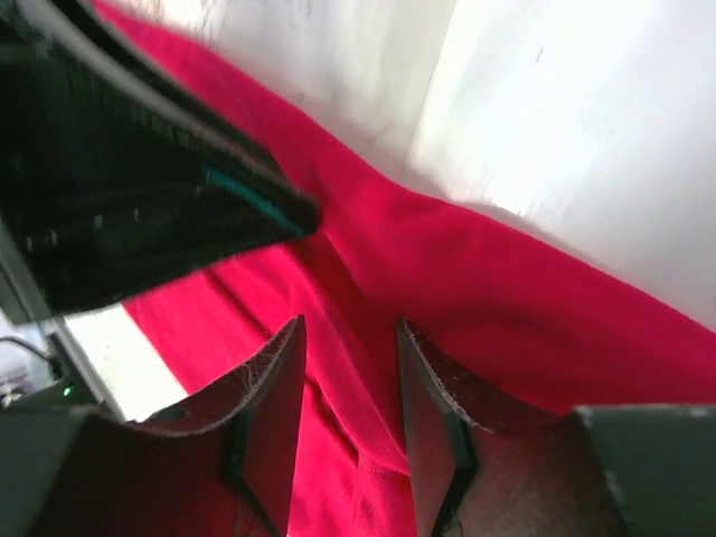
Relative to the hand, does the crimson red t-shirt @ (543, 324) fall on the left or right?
Right, as far as I can tell.
